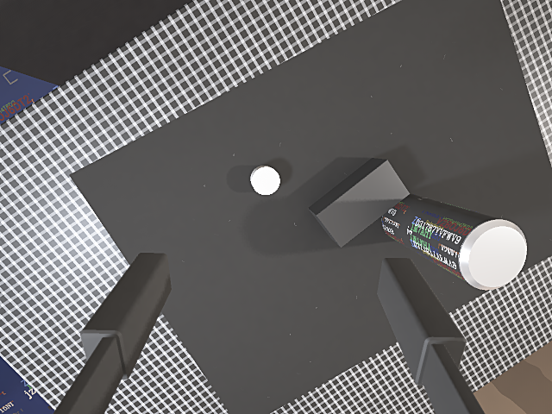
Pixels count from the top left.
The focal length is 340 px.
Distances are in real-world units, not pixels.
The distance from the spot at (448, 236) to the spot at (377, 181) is 8.7 centimetres.
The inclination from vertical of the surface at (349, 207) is 90 degrees.
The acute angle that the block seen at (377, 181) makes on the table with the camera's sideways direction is 37 degrees.
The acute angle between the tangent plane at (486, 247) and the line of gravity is 90 degrees.
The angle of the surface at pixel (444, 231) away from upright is 0 degrees.
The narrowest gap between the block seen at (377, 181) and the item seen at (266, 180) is 4.2 centimetres.
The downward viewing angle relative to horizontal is 77 degrees.
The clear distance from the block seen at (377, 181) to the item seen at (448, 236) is 0.7 centimetres.
